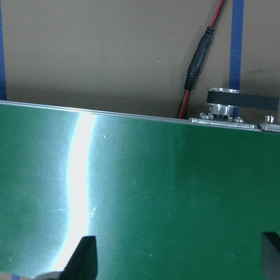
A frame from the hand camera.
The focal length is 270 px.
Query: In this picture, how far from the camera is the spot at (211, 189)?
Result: 203 millimeters
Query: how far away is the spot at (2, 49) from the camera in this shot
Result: 296 millimeters
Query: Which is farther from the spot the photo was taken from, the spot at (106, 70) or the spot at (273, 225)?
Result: the spot at (106, 70)
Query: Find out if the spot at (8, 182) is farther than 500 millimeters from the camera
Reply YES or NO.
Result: NO
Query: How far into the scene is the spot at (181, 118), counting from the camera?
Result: 265 millimeters
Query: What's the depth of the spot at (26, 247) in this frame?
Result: 242 millimeters
